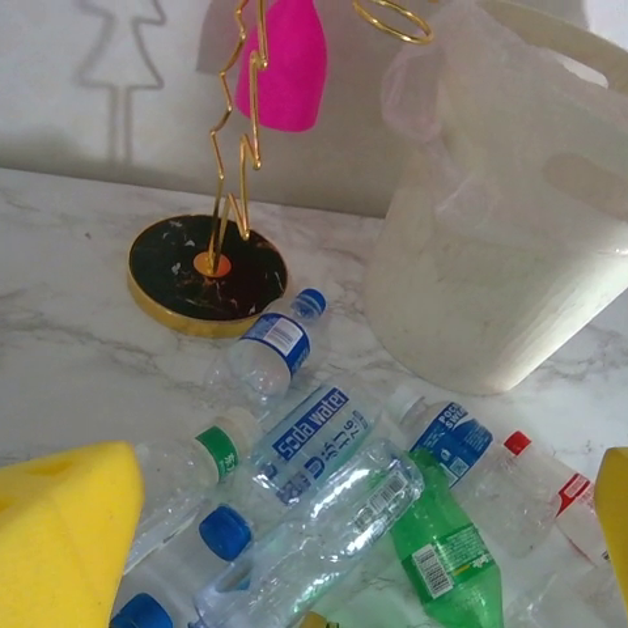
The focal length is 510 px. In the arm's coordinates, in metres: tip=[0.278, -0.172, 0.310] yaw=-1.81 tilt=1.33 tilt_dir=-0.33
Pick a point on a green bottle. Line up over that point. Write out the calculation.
Green bottle: pixel (444, 551)
Spot straight below the gripper: below the picture
Offset right in the picture: about 0.143 m
Offset up in the picture: about 0.088 m
Picture right, in the arm's axes = (cos(yaw), sin(yaw)) = (cos(-1.81), sin(-1.81)) = (-0.237, -0.972)
Picture up, in the arm's axes = (-sin(yaw), cos(yaw)) = (0.972, -0.237)
Move = offset right * picture right + offset up * picture up = 0.143 * (-0.237, -0.972) + 0.088 * (0.972, -0.237) = (0.052, -0.160) m
Target = tip + move = (0.278, -0.172) + (0.052, -0.160) = (0.330, -0.332) m
Distance to move = sqrt(0.052^2 + (-0.160)^2) = 0.168 m
Lined up to begin with (within 0.02 m)? 0.168 >= 0.02, so no
